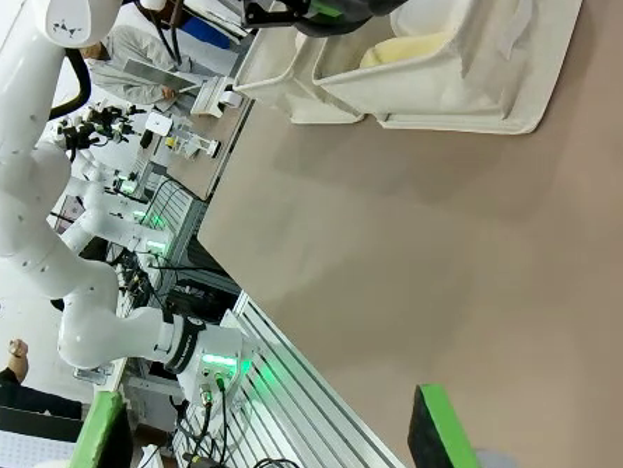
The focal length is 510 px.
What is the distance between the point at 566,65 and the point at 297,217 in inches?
18.58

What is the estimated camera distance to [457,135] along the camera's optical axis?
1.755ft

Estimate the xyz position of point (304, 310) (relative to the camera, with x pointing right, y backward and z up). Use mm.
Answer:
(-9, -671, -101)

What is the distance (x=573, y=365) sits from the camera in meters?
0.327

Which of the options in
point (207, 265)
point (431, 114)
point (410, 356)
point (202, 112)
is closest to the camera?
point (410, 356)

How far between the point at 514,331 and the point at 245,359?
2.504 feet

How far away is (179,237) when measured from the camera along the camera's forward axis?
2.184 m

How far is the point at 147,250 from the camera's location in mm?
2143

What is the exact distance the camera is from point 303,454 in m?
0.785

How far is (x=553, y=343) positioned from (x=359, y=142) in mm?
441

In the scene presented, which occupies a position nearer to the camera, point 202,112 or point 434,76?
point 434,76

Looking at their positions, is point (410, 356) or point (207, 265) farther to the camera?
point (207, 265)

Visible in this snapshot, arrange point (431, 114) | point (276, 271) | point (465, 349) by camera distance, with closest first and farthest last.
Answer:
point (465, 349)
point (431, 114)
point (276, 271)

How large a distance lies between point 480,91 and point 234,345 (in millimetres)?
815

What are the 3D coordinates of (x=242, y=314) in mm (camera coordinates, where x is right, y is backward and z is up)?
(-162, -1181, -190)

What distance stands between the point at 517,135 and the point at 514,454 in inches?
11.40

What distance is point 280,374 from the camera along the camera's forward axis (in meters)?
0.941

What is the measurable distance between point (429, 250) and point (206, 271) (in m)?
1.816

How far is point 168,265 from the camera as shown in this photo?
209.6 cm

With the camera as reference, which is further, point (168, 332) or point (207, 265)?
point (207, 265)

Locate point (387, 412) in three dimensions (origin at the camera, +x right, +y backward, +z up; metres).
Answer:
(0.076, -0.470, -0.172)

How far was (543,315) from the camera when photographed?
0.367m

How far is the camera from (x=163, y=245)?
7.170ft
